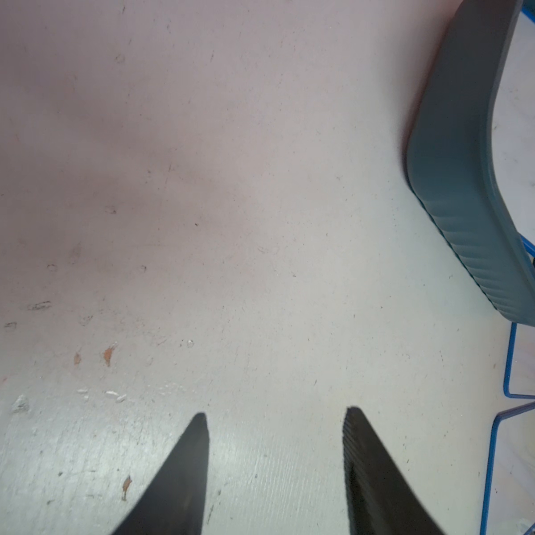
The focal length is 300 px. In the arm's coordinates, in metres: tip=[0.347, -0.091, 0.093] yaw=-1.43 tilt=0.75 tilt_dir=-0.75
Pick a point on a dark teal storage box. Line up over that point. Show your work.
Dark teal storage box: pixel (452, 161)
Spot straight below the gripper: (178, 362)
Offset right in the image: about 0.188 m
Offset up in the image: about 0.118 m
Image right, in the arm's axes = (cos(yaw), sin(yaw)) = (cos(-1.43), sin(-1.43)) = (0.140, -0.990)
Image up, in the arm's axes = (-sin(yaw), cos(yaw)) = (0.990, 0.140)
Move = offset right * image right + offset up * image up = 0.188 * (0.140, -0.990) + 0.118 * (0.990, 0.140) = (0.143, -0.170) m
New position = tip + move = (0.347, -0.091) + (0.143, -0.170) = (0.490, -0.261) m
Length of the move = sqrt(0.143^2 + (-0.170)^2) = 0.222 m
Lined up already (within 0.02 m)? 0.222 >= 0.02, so no
